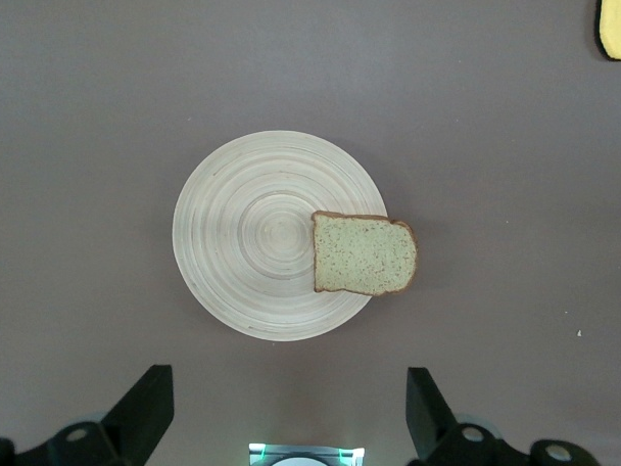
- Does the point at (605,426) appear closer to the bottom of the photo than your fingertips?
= yes
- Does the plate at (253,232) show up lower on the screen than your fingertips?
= no
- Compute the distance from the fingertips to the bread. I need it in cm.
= 37.5
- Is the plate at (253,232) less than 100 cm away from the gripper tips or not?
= yes
